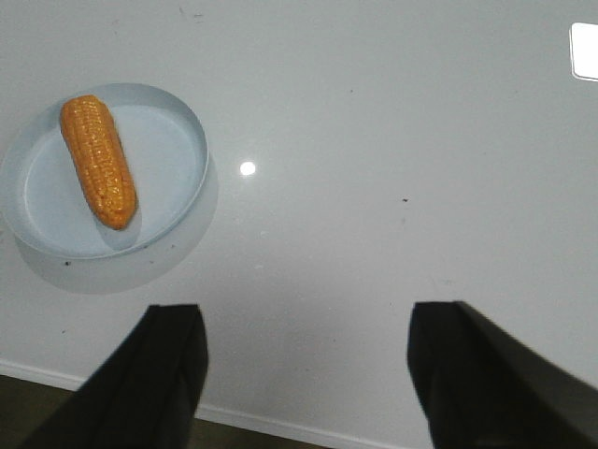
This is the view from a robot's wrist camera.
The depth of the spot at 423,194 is 41 centimetres.
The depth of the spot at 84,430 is 7 centimetres.
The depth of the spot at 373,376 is 35 centimetres.
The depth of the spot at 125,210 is 38 centimetres.
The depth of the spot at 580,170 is 42 centimetres.
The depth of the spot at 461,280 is 38 centimetres.
